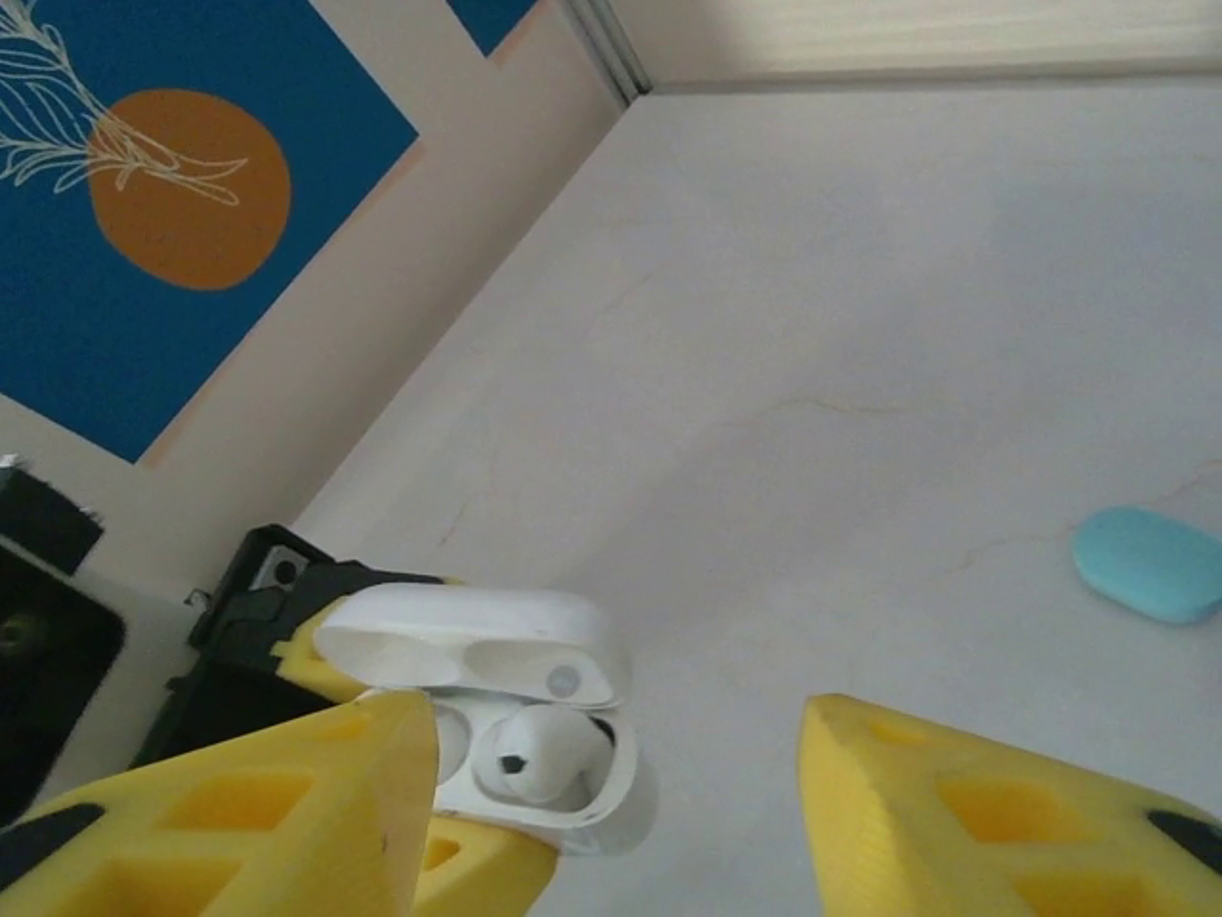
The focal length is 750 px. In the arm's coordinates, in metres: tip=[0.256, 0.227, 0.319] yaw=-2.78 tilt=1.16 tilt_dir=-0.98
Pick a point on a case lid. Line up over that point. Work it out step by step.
Case lid: pixel (548, 648)
Spot straight below the gripper: below the picture
Offset right in the picture ≈ -0.018 m
Offset up in the picture ≈ 0.017 m
Picture right, in the arm's axes = (cos(yaw), sin(yaw)) = (cos(-2.78), sin(-2.78)) = (-0.935, -0.354)
Picture up, in the arm's axes = (-sin(yaw), cos(yaw)) = (0.354, -0.935)
Move = offset right * picture right + offset up * picture up = -0.018 * (-0.935, -0.354) + 0.017 * (0.354, -0.935) = (0.023, -0.010) m
Target = tip + move = (0.256, 0.227) + (0.023, -0.010) = (0.279, 0.217) m
Distance to move = sqrt(0.023^2 + (-0.010)^2) = 0.025 m
Lined up to begin with (within 0.02 m)? 0.025 >= 0.02, so no
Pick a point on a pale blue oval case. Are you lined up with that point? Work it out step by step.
Pale blue oval case: pixel (1156, 564)
Spot straight below the gripper: below the picture
Offset right in the picture ≈ 0.114 m
Offset up in the picture ≈ 0.127 m
Picture right, in the arm's axes = (cos(yaw), sin(yaw)) = (cos(-2.78), sin(-2.78)) = (-0.935, -0.354)
Picture up, in the arm's axes = (-sin(yaw), cos(yaw)) = (0.354, -0.935)
Move = offset right * picture right + offset up * picture up = 0.114 * (-0.935, -0.354) + 0.127 * (0.354, -0.935) = (-0.062, -0.159) m
Target = tip + move = (0.256, 0.227) + (-0.062, -0.159) = (0.194, 0.068) m
Distance to move = sqrt((-0.062)^2 + (-0.159)^2) = 0.171 m
Lined up (within 0.02 m)? 0.171 >= 0.02, so no
